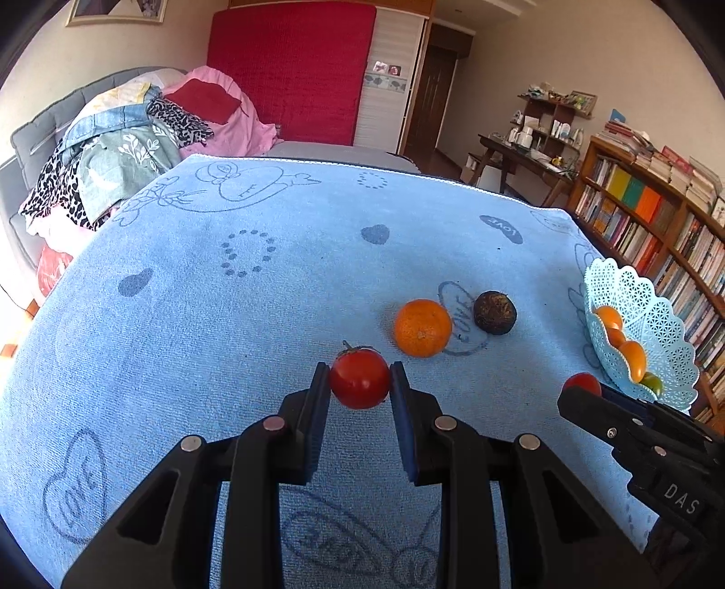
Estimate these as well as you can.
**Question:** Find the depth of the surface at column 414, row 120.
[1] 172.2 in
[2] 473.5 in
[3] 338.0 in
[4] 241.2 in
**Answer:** 1

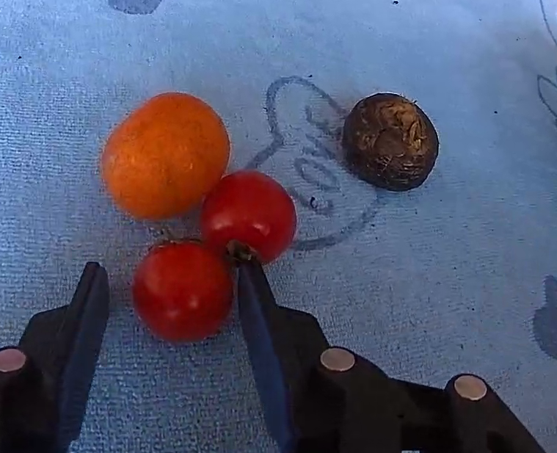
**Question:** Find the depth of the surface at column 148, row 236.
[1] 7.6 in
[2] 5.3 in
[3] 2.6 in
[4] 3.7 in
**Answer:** 2

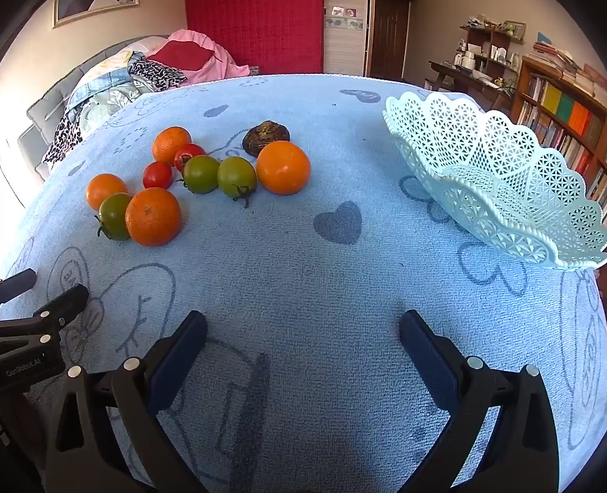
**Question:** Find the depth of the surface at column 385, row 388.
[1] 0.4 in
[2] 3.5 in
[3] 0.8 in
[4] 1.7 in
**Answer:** 2

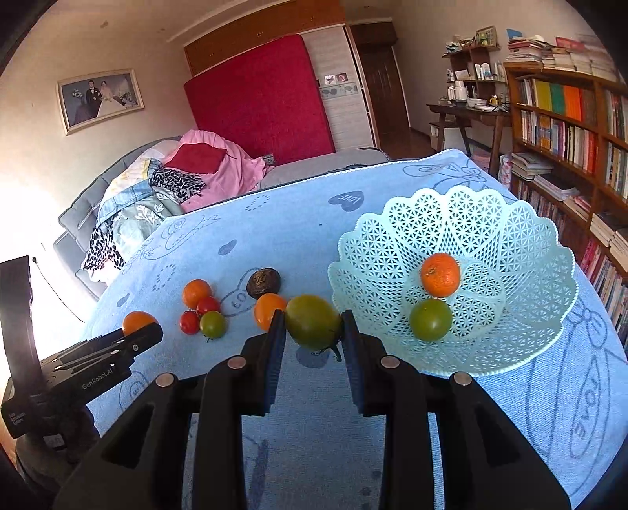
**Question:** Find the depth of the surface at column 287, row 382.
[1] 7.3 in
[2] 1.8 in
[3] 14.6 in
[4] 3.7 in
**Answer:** 1

